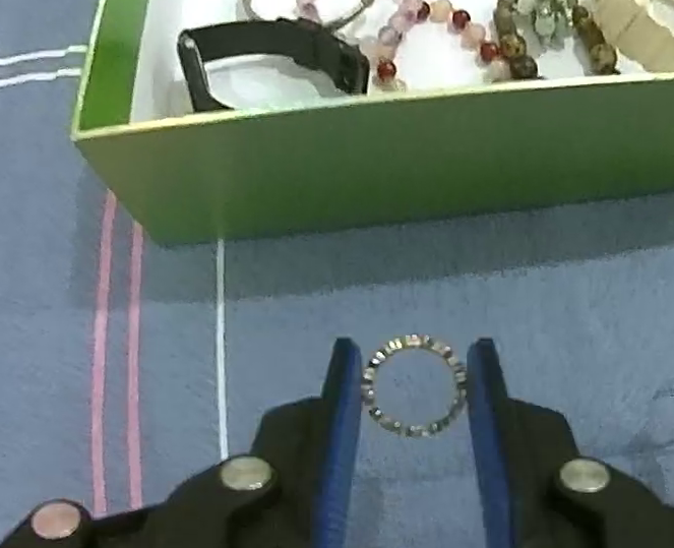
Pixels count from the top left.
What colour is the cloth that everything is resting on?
The cloth is blue, with some pink and white stripes.
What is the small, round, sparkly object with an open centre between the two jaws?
It looks like a ring.
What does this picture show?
A gripper with blue-lined jaws is positioned around a small sparkly ring on a blue striped cloth, in front of a green box holding beaded bracelets and a black-strapped item.
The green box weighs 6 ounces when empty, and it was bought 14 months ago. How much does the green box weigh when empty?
The green box weighs 6 ounces when empty.
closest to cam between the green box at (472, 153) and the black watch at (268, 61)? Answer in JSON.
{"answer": "green box"}
